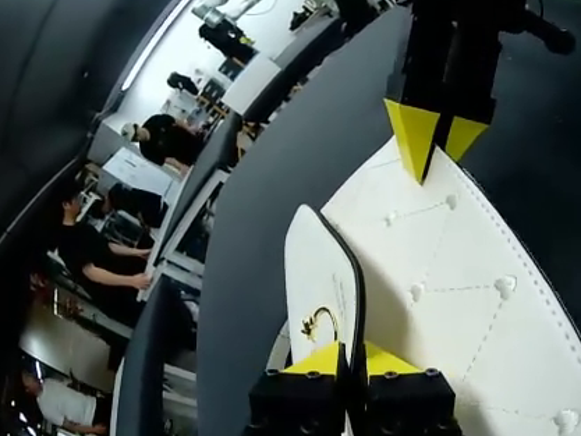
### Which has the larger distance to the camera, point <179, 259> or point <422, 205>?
point <179, 259>

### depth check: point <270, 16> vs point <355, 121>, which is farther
point <270, 16>

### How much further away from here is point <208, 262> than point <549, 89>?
45.1 cm

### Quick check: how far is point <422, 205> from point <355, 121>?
26.1 cm

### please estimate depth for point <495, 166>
16.2 cm

